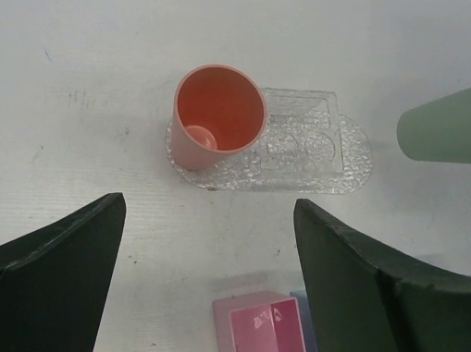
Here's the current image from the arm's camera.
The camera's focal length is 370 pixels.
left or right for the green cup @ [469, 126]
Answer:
right
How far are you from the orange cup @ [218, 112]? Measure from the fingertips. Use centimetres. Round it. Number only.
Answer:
28
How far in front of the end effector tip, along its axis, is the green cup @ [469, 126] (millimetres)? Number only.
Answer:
151
